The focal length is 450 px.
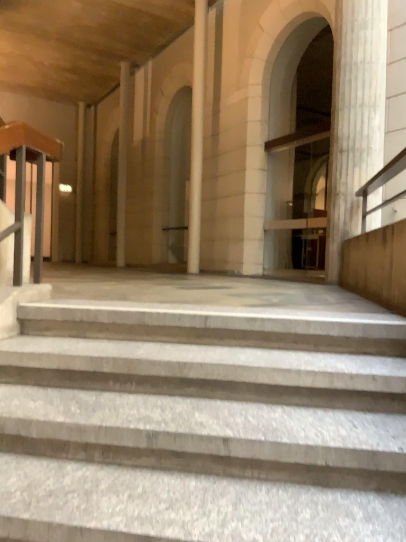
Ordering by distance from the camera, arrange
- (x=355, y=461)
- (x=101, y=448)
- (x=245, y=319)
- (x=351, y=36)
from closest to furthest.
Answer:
(x=355, y=461) → (x=101, y=448) → (x=245, y=319) → (x=351, y=36)

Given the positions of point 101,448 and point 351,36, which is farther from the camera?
point 351,36

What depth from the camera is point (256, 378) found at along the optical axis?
1.84m

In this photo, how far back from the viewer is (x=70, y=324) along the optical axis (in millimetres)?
2260

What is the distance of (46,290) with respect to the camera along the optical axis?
2.55 metres

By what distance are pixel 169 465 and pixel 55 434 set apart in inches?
17.0

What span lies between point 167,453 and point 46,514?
0.42 metres

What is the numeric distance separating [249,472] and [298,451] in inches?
7.5

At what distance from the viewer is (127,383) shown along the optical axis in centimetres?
195

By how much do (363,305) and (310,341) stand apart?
2.56ft

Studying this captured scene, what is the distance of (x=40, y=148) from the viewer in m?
2.54

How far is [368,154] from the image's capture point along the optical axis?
4.53 metres

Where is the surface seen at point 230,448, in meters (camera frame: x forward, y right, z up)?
(1.47, 0.09, -0.59)

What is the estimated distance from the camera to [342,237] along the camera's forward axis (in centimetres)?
455

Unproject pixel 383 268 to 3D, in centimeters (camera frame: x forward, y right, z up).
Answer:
(284, 113, -2)

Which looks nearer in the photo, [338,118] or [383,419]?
[383,419]

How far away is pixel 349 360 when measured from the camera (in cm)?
189

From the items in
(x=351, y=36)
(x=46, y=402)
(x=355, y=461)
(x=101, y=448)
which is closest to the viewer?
(x=355, y=461)

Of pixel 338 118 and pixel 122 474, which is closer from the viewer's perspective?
pixel 122 474

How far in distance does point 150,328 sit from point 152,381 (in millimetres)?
306

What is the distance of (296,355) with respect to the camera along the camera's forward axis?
76.7 inches

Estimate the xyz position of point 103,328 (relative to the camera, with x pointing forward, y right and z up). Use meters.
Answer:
(2.24, -0.49, -0.31)

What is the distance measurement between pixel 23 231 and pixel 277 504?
186cm
